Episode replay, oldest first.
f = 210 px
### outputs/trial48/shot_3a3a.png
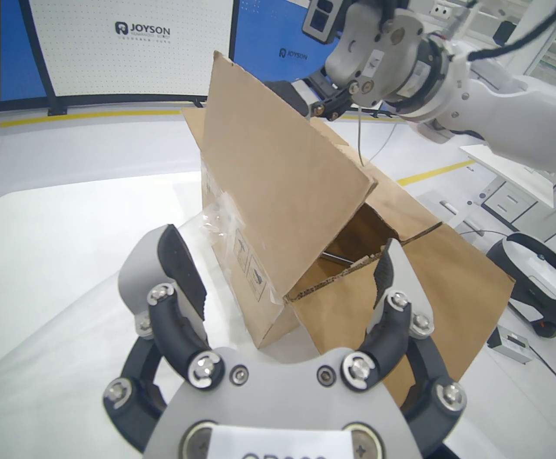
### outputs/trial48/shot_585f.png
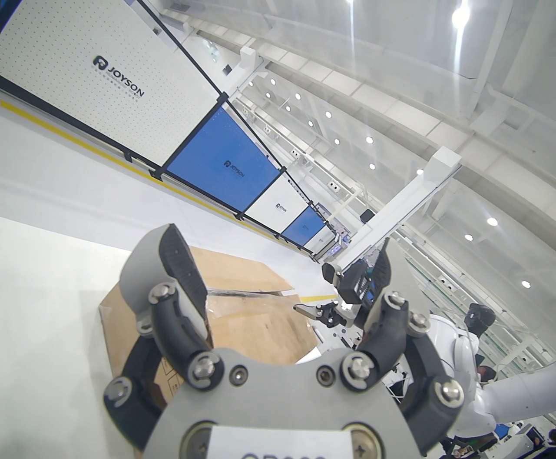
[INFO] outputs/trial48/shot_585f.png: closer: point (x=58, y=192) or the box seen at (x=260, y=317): the box seen at (x=260, y=317)
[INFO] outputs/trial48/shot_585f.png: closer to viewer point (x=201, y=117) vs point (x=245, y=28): point (x=201, y=117)
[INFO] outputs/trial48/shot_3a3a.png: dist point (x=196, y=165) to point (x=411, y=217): 61 inches
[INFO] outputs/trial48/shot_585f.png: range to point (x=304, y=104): 265 inches
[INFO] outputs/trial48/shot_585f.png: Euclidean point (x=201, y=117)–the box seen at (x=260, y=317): 90 inches
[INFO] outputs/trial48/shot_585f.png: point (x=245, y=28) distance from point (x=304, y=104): 104 inches
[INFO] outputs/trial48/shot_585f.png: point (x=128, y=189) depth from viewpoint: 66 inches
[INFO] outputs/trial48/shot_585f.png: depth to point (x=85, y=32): 48 inches
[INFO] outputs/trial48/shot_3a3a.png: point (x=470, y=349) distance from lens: 6 inches
